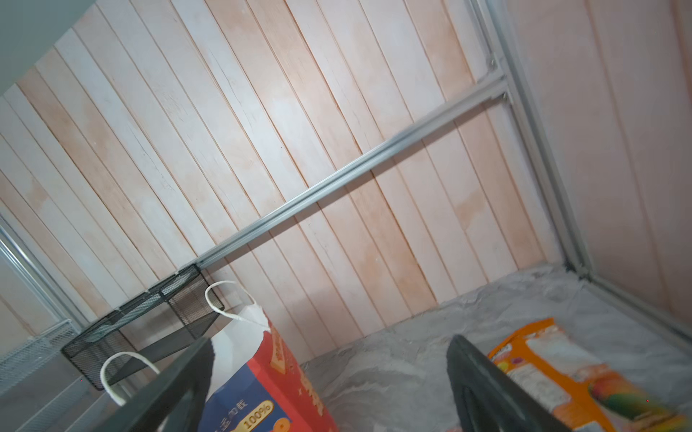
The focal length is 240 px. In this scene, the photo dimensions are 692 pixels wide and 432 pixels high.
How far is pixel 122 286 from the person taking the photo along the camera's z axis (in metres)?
0.680

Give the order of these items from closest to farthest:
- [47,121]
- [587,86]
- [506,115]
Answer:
[587,86] < [506,115] < [47,121]

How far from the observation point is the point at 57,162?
0.615m

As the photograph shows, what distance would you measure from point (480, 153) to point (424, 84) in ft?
0.577

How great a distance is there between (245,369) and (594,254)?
0.644 meters

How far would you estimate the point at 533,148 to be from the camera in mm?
452

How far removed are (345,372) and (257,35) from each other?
71.5 centimetres

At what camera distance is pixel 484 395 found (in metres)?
0.070

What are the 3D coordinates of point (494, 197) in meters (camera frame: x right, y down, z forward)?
(0.351, -0.028, 0.511)

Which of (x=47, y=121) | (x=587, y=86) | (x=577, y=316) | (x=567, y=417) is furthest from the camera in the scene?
(x=47, y=121)

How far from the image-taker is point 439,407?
394 millimetres

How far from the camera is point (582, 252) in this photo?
1.571 feet

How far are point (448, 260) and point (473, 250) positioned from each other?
57 mm

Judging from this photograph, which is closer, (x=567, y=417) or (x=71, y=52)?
(x=567, y=417)

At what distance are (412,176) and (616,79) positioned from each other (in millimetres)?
296

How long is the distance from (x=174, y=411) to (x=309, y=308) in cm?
58.6

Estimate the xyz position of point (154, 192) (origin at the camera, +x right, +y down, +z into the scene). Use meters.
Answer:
(-0.437, -0.045, 0.606)

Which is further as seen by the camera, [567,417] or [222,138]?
[222,138]

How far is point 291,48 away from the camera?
1.613 feet

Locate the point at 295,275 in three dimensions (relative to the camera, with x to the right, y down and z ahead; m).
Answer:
(-0.084, 0.153, 0.615)

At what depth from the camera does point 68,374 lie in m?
0.633

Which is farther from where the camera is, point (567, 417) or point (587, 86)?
point (587, 86)

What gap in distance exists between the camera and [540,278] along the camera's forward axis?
0.487 m
